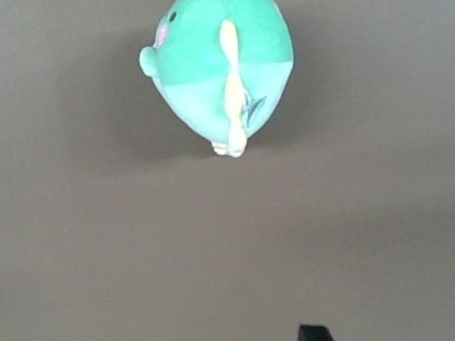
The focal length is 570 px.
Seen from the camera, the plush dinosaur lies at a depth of 39.6 centimeters.
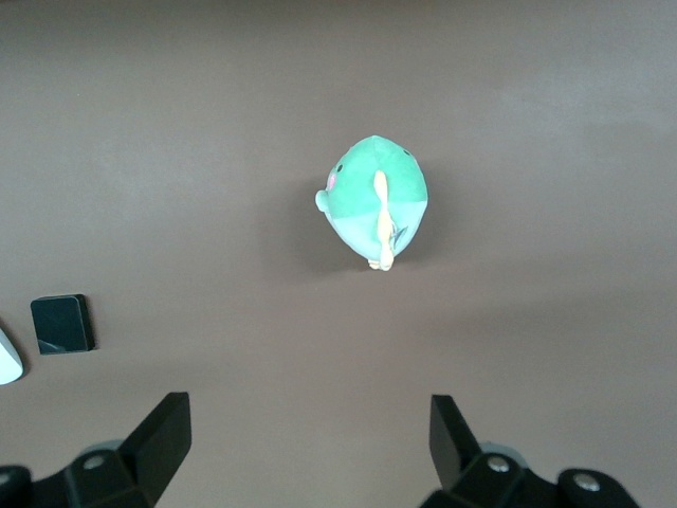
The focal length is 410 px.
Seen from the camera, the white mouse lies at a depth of 59.1 centimeters.
